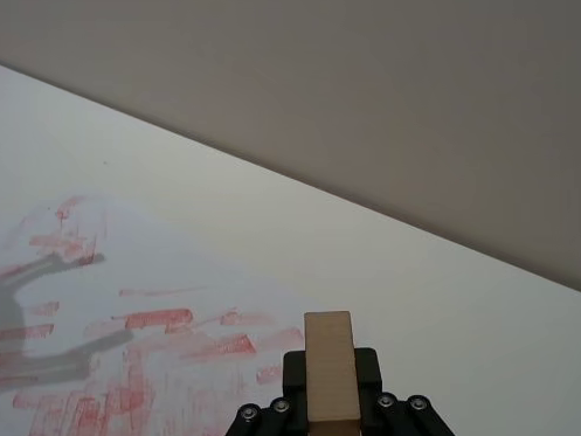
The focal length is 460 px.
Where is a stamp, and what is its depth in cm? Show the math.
Location: (330, 379)
Endpoints: (305, 386), (359, 383)
Size in the image = sqrt((359 - 305)^2 + (386 - 383)^2) = 54 px
Physical size: about 1.7 cm
Depth = focal length * physical size / size in the image = 460 * 1.7 / 54 = 14.5 cm
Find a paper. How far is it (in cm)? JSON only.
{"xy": [110, 352], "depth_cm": 27.7}
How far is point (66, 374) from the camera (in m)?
0.263
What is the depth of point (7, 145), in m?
0.454
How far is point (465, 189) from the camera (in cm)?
37.2
